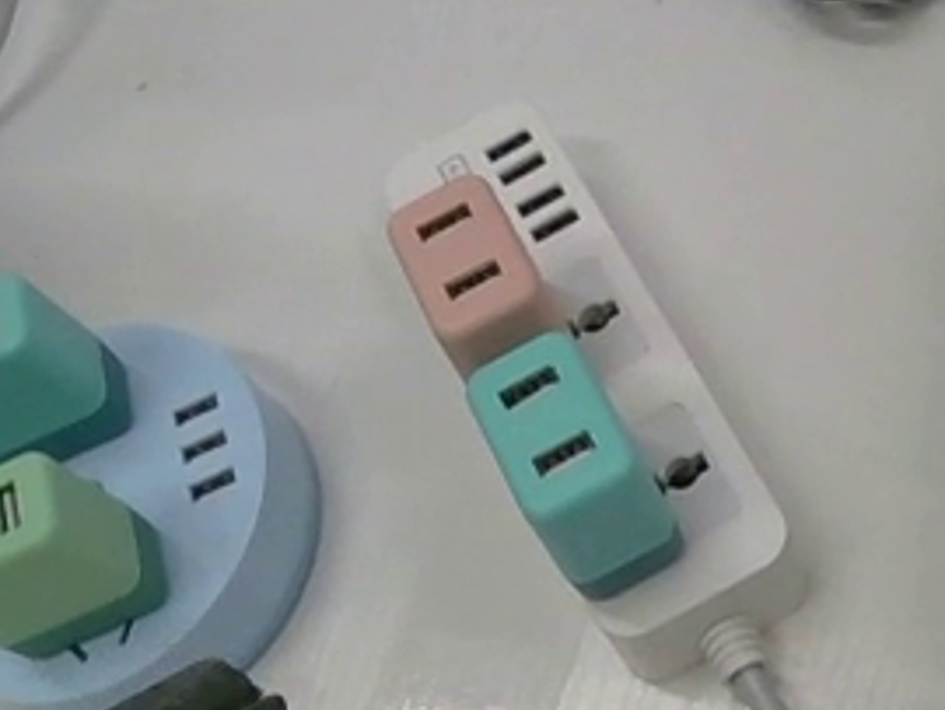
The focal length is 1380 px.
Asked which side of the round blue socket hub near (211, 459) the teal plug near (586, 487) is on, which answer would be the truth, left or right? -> Right.
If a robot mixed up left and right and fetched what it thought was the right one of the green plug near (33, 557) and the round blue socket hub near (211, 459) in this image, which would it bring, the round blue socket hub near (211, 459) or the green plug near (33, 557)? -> The green plug.
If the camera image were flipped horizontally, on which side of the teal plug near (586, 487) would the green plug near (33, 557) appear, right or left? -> Right.
